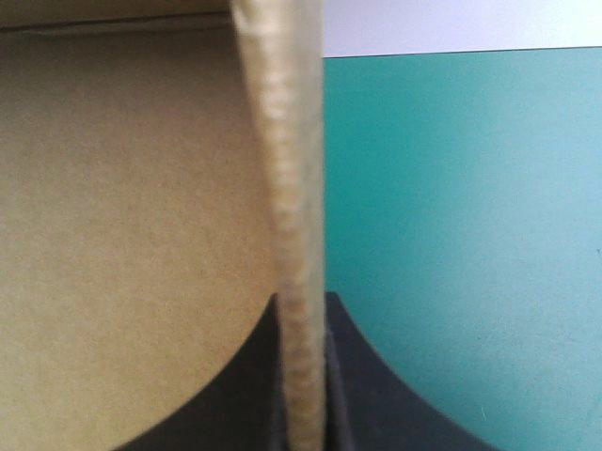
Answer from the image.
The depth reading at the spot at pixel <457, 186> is 17.9 inches.
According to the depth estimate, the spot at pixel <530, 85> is 18.5 inches from the camera.
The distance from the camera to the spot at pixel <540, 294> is 14.9 inches.
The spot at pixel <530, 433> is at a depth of 13.4 inches.
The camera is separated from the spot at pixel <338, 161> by 21.1 inches.
